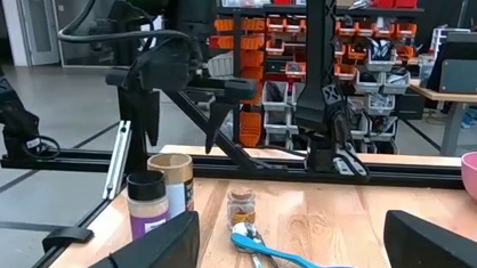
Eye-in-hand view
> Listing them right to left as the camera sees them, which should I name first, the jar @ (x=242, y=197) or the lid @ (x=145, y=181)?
The jar
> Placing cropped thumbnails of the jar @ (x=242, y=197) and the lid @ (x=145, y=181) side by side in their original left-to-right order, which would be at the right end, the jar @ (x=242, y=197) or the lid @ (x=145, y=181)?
The jar
